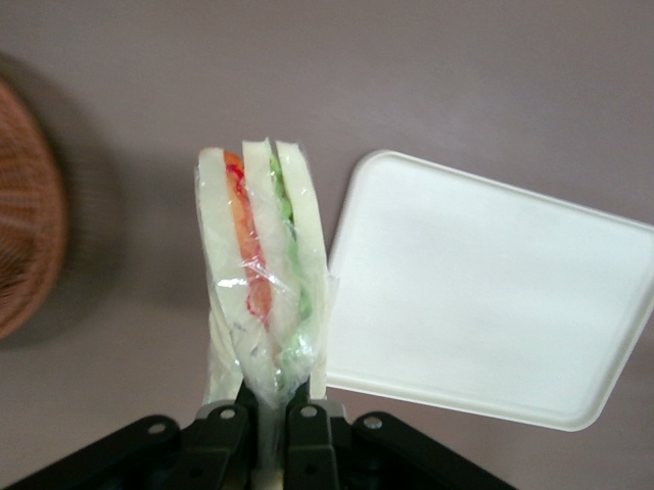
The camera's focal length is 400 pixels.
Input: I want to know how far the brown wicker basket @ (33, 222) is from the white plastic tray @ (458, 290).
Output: 43.0cm
